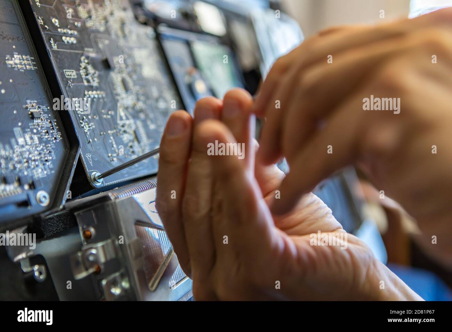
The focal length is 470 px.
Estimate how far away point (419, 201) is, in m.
0.186
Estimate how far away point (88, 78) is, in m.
0.338
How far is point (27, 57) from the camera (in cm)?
30.0
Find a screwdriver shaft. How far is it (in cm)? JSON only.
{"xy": [128, 163], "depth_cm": 32.6}
